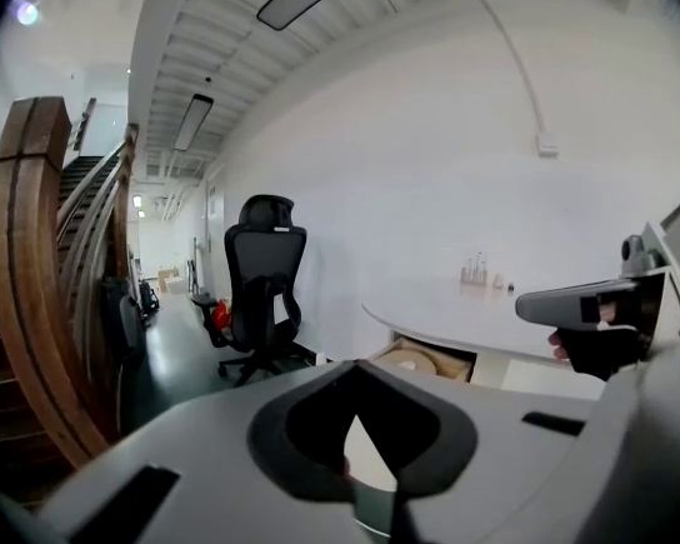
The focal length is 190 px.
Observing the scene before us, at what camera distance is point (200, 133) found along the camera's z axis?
207.3cm

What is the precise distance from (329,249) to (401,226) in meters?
0.480

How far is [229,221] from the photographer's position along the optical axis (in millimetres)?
2188

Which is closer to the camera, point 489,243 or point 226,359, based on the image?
point 489,243

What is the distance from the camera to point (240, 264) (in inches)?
33.02

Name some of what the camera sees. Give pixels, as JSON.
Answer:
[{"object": "open drawer", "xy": [433, 358]}]

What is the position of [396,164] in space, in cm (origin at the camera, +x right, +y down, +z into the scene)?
(27.6, -53.5, 83.1)

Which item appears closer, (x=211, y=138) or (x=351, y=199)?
(x=351, y=199)

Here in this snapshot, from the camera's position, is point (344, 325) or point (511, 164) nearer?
point (511, 164)

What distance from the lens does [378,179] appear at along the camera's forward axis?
90.6 centimetres

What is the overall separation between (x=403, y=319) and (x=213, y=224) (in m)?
3.264

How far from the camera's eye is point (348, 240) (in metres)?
1.066

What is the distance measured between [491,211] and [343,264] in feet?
2.628

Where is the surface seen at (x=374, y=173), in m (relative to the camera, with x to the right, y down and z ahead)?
(0.177, -0.523, 0.915)

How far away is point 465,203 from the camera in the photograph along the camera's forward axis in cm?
66.5

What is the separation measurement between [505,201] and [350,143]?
2.860ft

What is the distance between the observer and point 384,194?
2.935 feet

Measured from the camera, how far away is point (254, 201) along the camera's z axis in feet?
2.784
